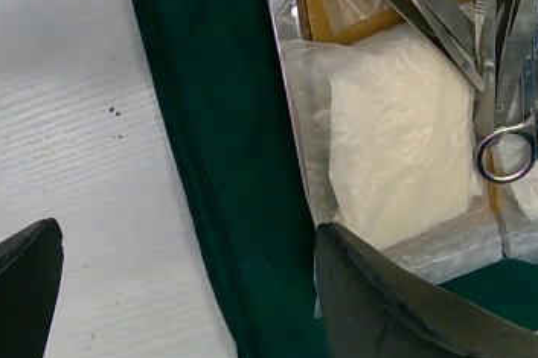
fingertip-to-scissors @ (x=520, y=58) lateral offset (mm; use signs: + is right) = 131
fingertip plane to the scissors @ (x=520, y=58) (mm) = 110
